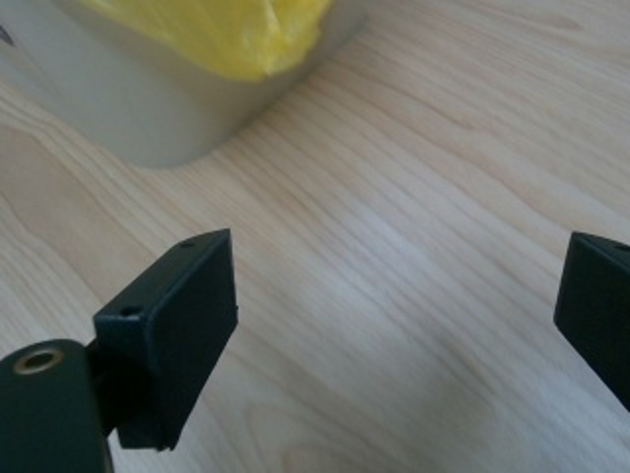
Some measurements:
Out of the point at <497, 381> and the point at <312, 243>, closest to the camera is the point at <497, 381>.
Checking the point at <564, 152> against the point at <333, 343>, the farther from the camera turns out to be the point at <564, 152>.
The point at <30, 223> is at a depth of 155mm.
